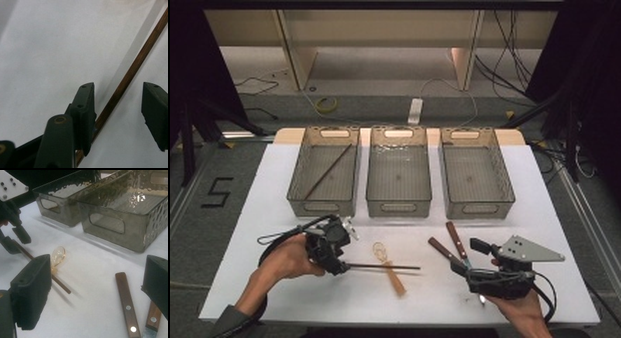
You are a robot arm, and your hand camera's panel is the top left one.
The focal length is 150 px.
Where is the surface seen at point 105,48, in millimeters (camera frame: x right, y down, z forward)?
(17, -28, 121)

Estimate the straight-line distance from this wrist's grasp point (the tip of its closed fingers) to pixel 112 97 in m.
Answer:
0.009

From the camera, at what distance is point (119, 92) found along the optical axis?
118 mm

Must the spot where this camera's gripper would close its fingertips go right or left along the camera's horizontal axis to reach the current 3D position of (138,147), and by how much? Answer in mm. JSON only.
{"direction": "right", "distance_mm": 20}

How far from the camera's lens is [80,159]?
0.12 meters

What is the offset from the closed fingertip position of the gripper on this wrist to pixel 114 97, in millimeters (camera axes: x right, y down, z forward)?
(-2, 3, 7)

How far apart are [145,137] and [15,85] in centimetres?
11.5

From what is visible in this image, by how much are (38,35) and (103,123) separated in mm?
88

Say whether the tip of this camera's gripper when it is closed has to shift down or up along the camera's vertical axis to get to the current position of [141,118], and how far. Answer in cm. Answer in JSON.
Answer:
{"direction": "down", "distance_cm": 2.1}

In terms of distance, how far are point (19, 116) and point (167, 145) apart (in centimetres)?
11.3

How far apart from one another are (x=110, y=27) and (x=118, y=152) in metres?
0.10

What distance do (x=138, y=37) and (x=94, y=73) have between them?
0.05 metres

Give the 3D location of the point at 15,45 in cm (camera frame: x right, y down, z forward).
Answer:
(-5.5, -3.1, 13.1)

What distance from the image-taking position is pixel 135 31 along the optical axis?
0.384 feet

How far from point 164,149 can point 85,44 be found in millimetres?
92

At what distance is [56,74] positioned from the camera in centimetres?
12.8

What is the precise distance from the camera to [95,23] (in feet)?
0.40

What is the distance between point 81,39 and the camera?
0.12m

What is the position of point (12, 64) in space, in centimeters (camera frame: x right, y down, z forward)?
(-5.7, -1.6, 13.2)

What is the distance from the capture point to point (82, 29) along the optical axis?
0.404 feet

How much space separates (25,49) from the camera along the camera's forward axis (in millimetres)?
130

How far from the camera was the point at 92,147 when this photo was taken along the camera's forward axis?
0.417ft
